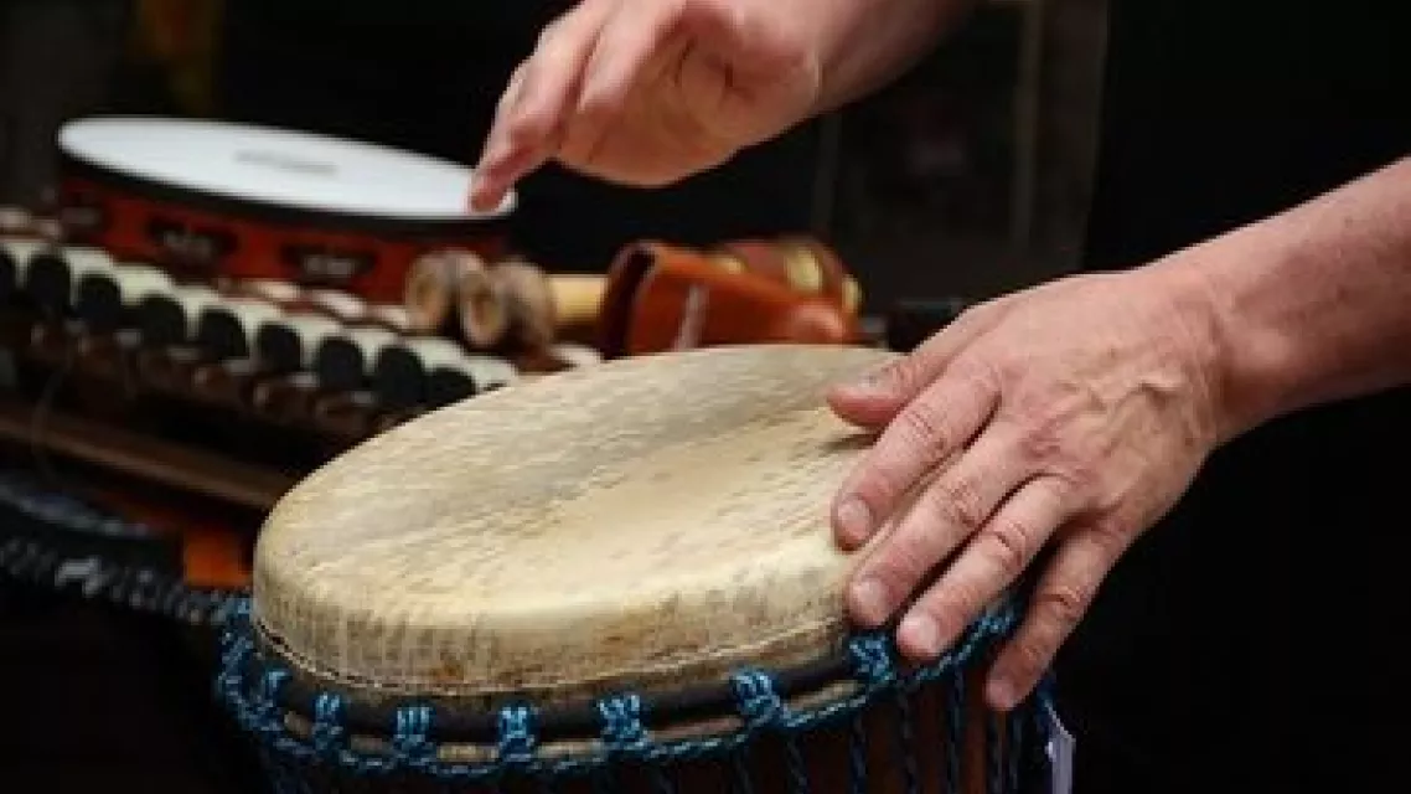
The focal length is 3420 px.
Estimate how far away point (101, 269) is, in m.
2.15
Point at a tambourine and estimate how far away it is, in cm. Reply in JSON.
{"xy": [267, 202], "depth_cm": 216.0}
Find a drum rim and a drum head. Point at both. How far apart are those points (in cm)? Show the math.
Drum rim: pixel (583, 715), depth ≈ 121.6 cm
Drum head: pixel (574, 531), depth ≈ 128.8 cm
Offset across the image ≈ 6.3 cm
Depth offset = 128.8 - 121.6 = 7.2 cm
Distance = √(offset across the image² + depth offset²) = √(6.3² + 7.2²) = 9.6 cm
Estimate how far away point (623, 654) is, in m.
1.21
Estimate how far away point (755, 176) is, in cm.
257.2
